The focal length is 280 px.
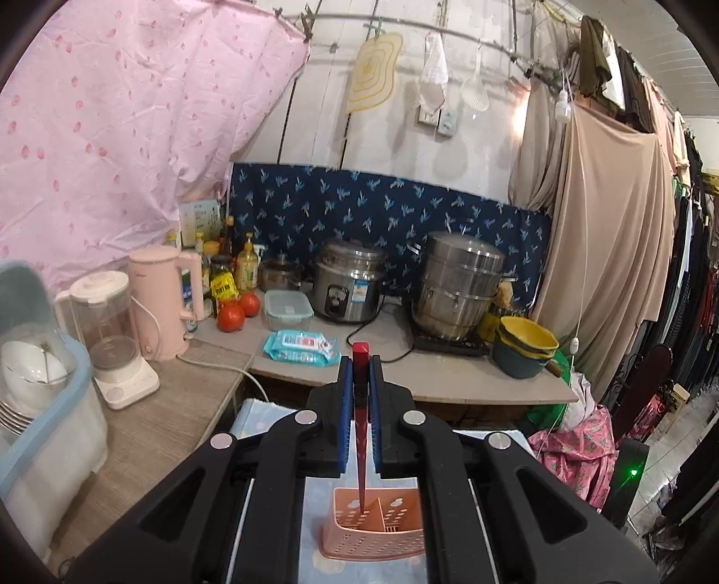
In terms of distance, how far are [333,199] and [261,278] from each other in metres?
0.42

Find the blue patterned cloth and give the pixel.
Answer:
(315, 530)

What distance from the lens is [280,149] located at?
1.08 m

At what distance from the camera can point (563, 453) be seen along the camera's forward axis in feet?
2.27

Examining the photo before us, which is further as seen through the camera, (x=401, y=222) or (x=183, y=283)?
(x=401, y=222)

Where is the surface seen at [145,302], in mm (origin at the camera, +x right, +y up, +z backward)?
(-447, -23, -449)

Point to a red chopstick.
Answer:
[360, 431]

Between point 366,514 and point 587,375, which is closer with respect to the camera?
point 366,514

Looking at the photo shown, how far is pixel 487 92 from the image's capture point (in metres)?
0.97

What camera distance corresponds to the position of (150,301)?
0.46 meters

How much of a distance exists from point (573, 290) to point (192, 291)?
1.41 meters

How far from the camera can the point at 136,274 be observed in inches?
16.92

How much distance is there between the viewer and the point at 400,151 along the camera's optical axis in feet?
3.58

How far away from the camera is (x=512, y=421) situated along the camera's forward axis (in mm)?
869

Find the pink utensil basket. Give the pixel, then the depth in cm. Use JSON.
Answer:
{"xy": [375, 528], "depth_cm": 25.5}

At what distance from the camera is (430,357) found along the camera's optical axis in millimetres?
836

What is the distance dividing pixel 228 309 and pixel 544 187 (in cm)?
134.6

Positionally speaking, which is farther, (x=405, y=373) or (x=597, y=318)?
(x=597, y=318)

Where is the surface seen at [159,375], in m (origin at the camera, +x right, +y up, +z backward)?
(-0.437, -0.183, -0.466)

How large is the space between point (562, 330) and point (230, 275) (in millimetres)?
1477
